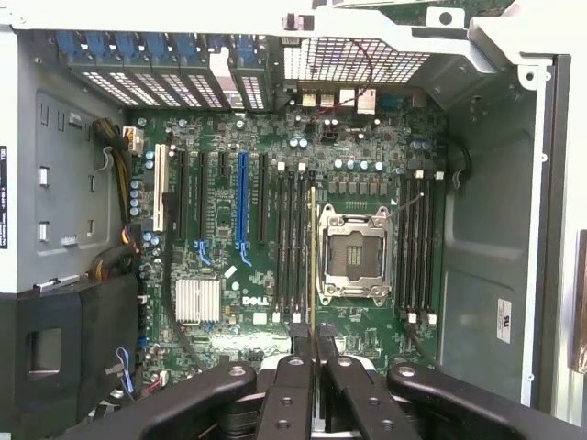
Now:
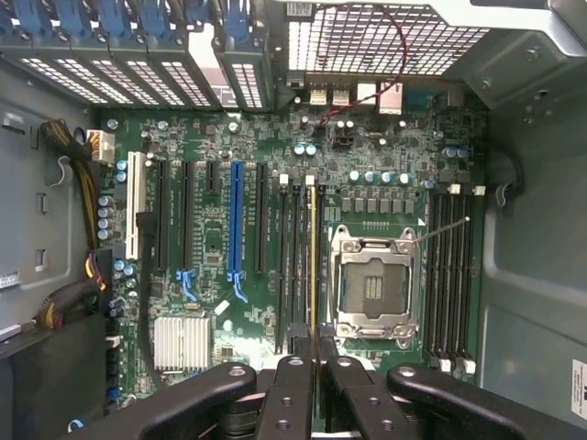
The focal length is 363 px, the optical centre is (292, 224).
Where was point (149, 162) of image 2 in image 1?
[171, 153]
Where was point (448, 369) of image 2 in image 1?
[414, 321]
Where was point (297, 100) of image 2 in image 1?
[292, 102]
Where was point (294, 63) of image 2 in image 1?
[289, 74]
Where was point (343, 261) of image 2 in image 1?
[329, 233]
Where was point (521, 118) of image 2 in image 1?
[468, 117]
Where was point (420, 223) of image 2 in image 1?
[392, 202]
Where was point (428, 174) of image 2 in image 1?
[399, 163]
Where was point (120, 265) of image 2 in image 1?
[148, 236]
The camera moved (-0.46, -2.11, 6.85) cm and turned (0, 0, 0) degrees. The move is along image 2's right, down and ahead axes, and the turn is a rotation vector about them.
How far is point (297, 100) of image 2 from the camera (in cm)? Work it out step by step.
Same point in image 1: (292, 102)
Lens distortion: small
Corrected for the turn = (292, 102) rotated by (0, 0, 0) degrees = (292, 102)
Shift in x = 292 − 297 = -5 px, too small to triangulate
Depth ≈ 28.8 cm
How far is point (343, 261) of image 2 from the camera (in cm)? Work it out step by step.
Same point in image 1: (329, 233)
Lens distortion: small
Corrected for the turn = (329, 233) rotated by (0, 0, 0) degrees = (329, 233)
Shift in y = 233 − 261 = -28 px
Pixels from centre = 233 − 224 = 9 px
Depth = (focal length × move down − pixels from centre × move ahead) / shift = (363 × (-2.11) − 9 × 6.85) / (-28) = (-765.93 − 61.65) / (-28) = -827.58 / (-28) = 29.6 cm
